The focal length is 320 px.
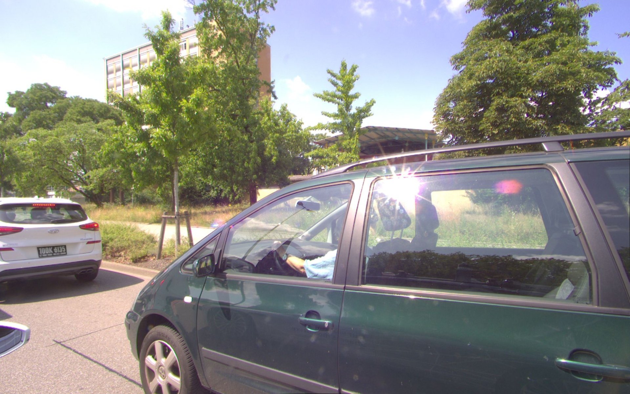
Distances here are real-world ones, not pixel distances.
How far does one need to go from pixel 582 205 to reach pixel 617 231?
0.14m

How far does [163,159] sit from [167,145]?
0.63 metres

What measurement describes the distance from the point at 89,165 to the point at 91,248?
1107 inches

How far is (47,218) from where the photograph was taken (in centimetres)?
621

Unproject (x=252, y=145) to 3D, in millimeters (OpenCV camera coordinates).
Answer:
(-3761, -3292, 19384)

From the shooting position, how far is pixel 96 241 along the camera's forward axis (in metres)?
6.05

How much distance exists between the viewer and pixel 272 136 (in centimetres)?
1736

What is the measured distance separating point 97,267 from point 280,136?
14.0 metres

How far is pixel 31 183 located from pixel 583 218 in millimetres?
32921

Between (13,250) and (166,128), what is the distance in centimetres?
331

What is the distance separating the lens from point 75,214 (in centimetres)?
643

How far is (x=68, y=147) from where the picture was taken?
29194 mm

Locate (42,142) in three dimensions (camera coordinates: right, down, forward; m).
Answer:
(-21.20, -4.50, 24.97)

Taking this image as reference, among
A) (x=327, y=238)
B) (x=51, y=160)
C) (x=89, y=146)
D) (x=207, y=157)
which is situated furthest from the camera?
(x=89, y=146)

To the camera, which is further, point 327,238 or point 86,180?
point 86,180

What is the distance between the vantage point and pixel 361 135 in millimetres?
16387

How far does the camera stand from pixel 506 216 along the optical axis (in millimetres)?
1348

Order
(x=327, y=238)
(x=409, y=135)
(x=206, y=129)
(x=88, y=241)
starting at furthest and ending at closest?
(x=409, y=135) → (x=206, y=129) → (x=88, y=241) → (x=327, y=238)

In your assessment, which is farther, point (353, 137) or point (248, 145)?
point (248, 145)

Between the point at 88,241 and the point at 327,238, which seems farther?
the point at 88,241

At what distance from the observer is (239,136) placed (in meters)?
8.97

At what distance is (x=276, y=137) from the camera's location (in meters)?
17.3

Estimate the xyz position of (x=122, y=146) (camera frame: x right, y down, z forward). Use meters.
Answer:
(-10.52, -2.96, 17.58)
